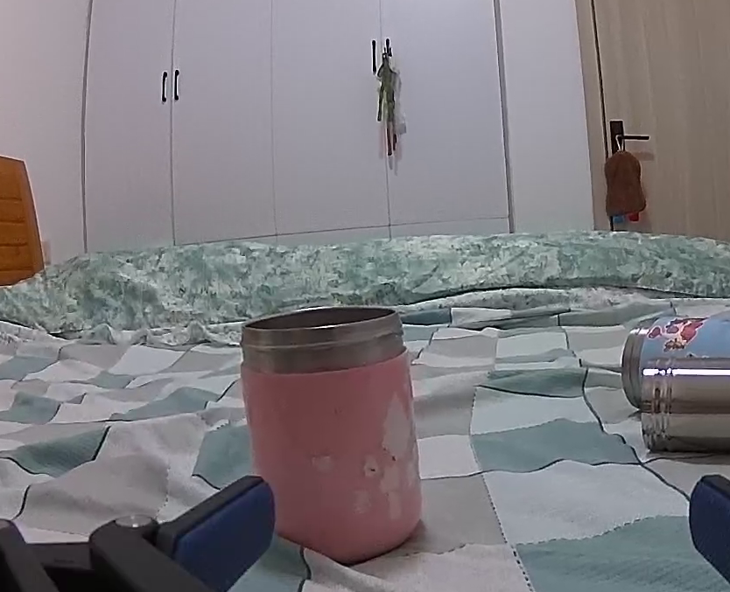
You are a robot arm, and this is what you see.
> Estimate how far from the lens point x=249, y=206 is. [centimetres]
245.8 centimetres, roughly.
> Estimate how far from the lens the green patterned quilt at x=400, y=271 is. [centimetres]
121.0 centimetres, roughly.
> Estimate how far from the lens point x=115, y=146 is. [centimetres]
254.0 centimetres, roughly.
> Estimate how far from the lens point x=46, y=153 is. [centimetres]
230.4 centimetres, roughly.
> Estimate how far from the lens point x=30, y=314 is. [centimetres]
128.5 centimetres, roughly.
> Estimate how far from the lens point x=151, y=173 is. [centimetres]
251.7 centimetres, roughly.
